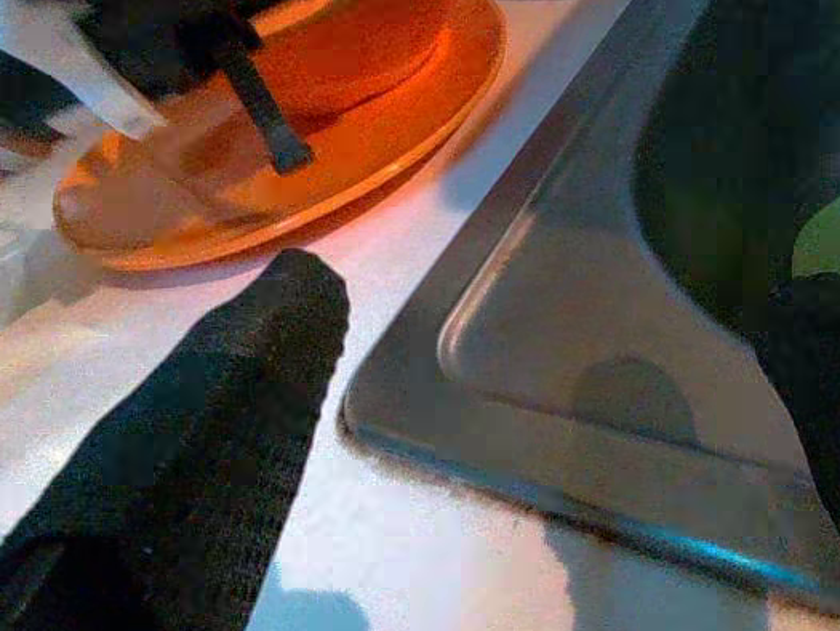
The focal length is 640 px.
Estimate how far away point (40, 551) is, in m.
0.051
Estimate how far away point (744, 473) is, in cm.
11.4
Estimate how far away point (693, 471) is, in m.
0.118
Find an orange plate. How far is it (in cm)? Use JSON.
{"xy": [194, 194], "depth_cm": 28.0}
